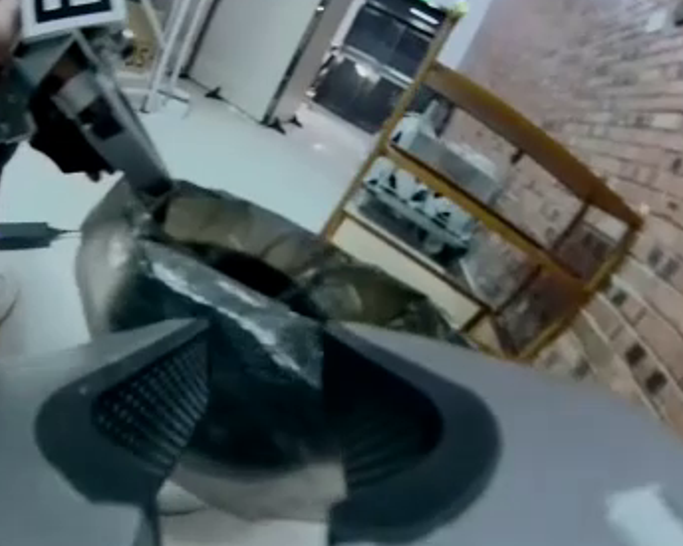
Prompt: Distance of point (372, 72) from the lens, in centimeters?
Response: 440.9 centimeters

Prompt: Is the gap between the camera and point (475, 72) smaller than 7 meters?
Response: yes

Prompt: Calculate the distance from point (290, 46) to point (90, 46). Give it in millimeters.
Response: 2132 millimeters

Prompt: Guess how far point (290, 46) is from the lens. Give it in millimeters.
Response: 1675 millimeters

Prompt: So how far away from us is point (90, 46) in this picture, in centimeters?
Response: 10.3 centimeters

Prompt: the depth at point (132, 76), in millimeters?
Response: 883 millimeters

